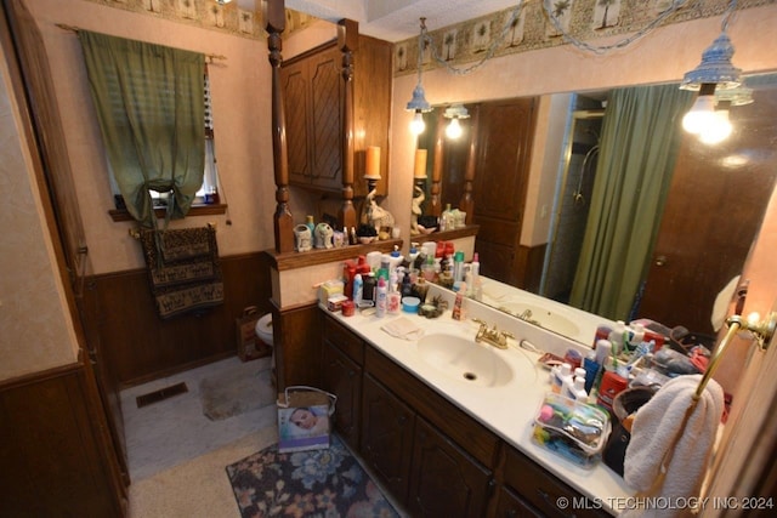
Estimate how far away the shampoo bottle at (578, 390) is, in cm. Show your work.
Opposite edges: (578, 376), (578, 401)
Real size ≈ 8.1 cm
Size in the image = 401 - 376 = 25 px
Focal length ≈ 330 px
Distance from the camera = focal length · real size / size in the image = 330 · 8.1 / 25 = 106.9 cm
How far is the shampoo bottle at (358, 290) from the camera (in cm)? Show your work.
Opposite edges: (358, 273), (357, 307)
Real size ≈ 18.0 cm
Size in the image = √((358 - 357)² + (307 - 273)²) = 34 px
Distance from the camera = focal length · real size / size in the image = 330 · 18.0 / 34 = 174.7 cm
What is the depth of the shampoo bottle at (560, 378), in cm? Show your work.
Opposite edges: (567, 363), (551, 391)
Real size ≈ 11.5 cm
Size in the image = √((567 - 551)² + (391 - 363)²) = 32 px
Distance from the camera = focal length · real size / size in the image = 330 · 11.5 / 32 = 118.6 cm
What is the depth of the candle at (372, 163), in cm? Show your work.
Opposite edges: (372, 145), (372, 179)
Real size ≈ 19.4 cm
Size in the image = 179 - 145 = 34 px
Distance from the camera = focal length · real size / size in the image = 330 · 19.4 / 34 = 188.3 cm
